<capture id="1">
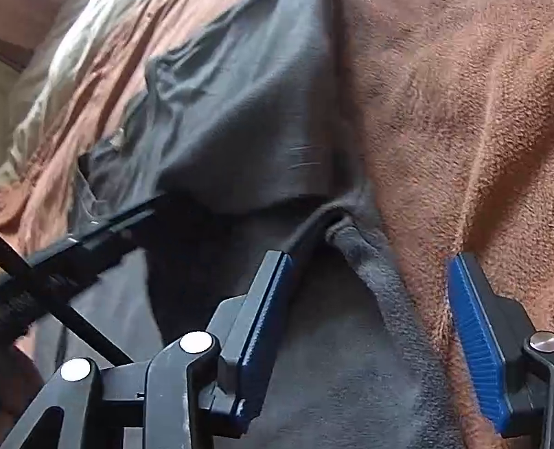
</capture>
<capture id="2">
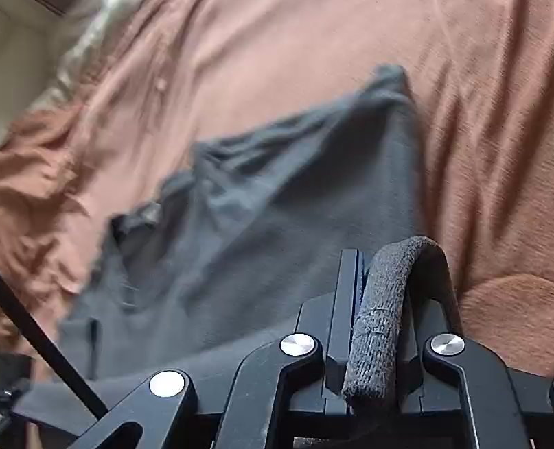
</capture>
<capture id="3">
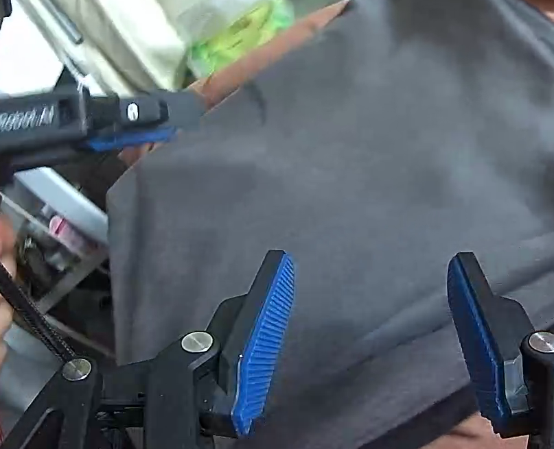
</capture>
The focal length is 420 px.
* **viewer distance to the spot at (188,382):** 7.6 centimetres
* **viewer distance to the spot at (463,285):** 9.8 centimetres
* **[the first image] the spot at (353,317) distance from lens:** 15.6 centimetres
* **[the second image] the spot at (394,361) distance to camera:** 8.4 centimetres
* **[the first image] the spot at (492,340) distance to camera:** 7.8 centimetres
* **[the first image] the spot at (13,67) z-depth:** 125.5 centimetres
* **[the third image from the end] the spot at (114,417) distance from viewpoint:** 8.2 centimetres
